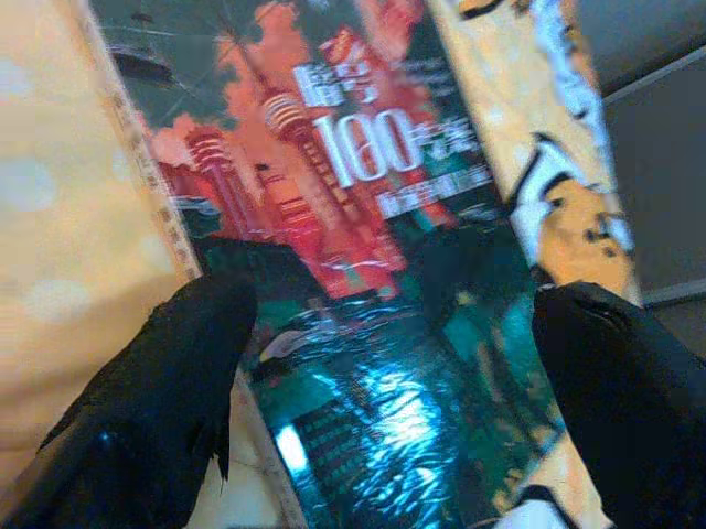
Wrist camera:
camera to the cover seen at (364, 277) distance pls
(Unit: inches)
5.6 in
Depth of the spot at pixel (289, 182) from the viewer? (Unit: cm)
13.3 cm
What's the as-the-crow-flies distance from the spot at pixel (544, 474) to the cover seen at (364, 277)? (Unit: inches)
4.7 in
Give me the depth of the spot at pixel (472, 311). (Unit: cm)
17.2 cm
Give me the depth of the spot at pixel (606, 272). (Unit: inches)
11.1 in
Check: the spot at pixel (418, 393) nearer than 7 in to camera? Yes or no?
yes
